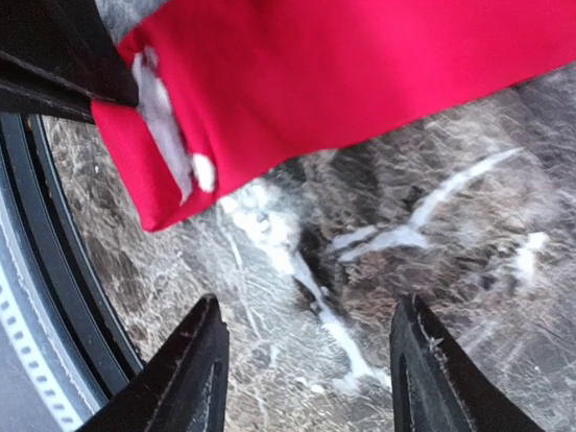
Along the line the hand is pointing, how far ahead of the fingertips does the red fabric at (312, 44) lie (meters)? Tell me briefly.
0.065 m.
